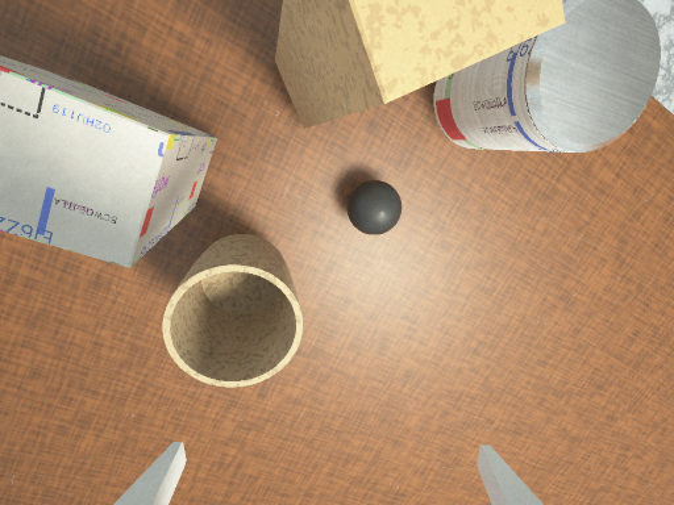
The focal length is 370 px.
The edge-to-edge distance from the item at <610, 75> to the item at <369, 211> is 0.058m.
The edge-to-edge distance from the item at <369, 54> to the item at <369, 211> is 0.049m.
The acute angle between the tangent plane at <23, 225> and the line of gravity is 90 degrees.
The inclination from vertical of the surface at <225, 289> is 90 degrees.
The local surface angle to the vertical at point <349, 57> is 0 degrees.
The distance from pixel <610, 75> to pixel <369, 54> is 0.162m.
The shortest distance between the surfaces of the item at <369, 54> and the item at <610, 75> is 0.050m.
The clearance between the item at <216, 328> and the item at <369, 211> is 0.056m.
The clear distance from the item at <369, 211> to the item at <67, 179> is 0.098m.
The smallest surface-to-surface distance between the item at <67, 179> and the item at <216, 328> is 0.025m.
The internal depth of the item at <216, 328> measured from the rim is 0.082m.
